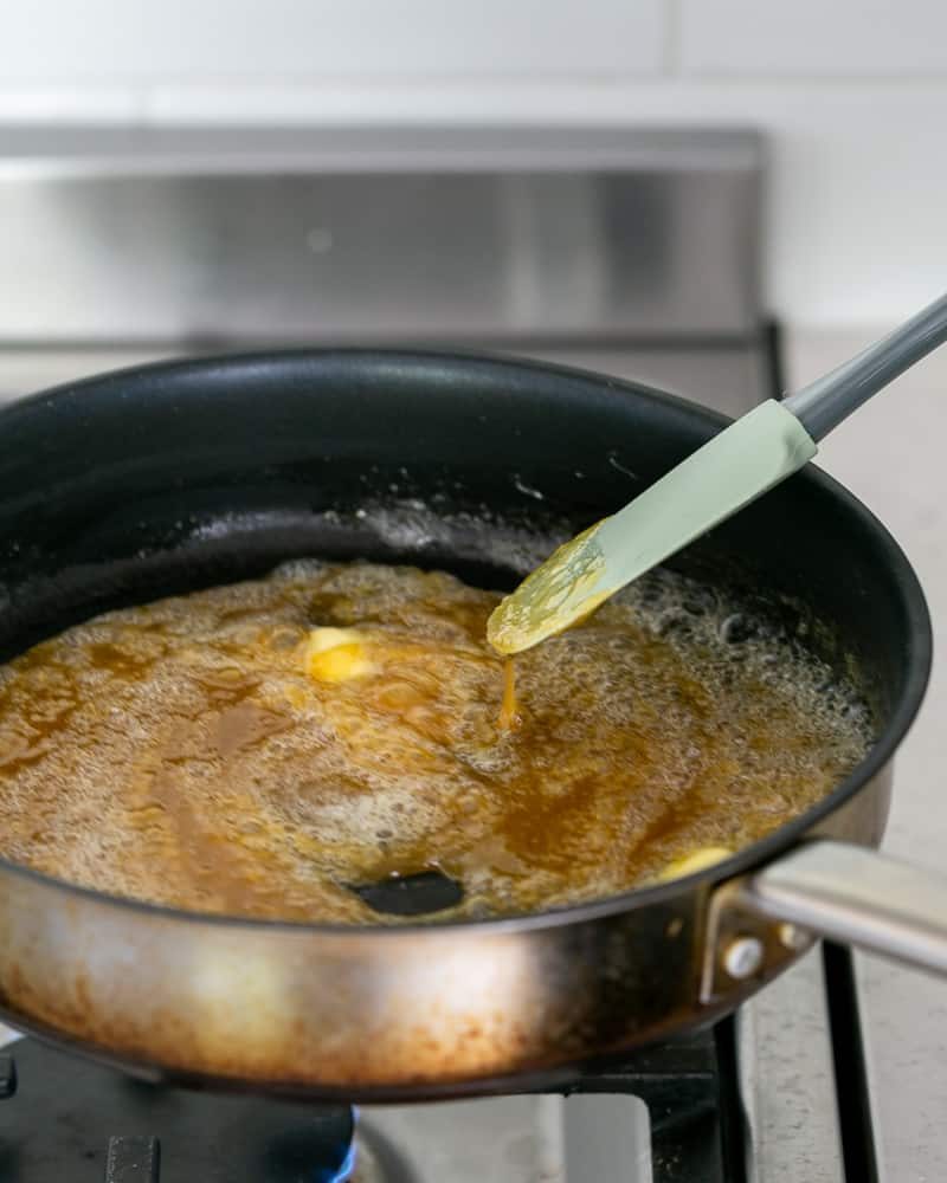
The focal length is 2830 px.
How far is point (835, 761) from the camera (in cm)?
84.9
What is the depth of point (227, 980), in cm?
67.2
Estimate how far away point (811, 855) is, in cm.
67.6
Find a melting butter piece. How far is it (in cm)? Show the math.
Position in the image: (695, 861)
Edge pixels: (658, 877), (732, 851)
Apparent span = √((732 − 658)² + (877 − 851)²) = 78 px
Physical span ≈ 2.1 cm
Depth = focal length × physical span ÷ apparent span = 2830 × 2.1 ÷ 78 = 76.2 cm
